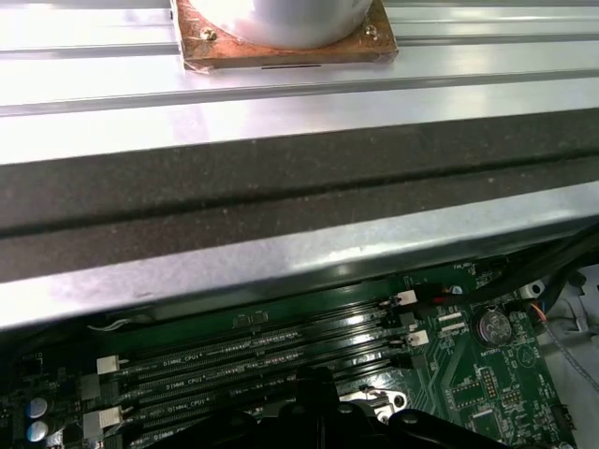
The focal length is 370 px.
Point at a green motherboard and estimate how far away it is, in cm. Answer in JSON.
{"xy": [124, 388], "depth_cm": 16.1}
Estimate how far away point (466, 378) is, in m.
0.20
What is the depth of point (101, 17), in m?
0.25
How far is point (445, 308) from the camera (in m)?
0.21
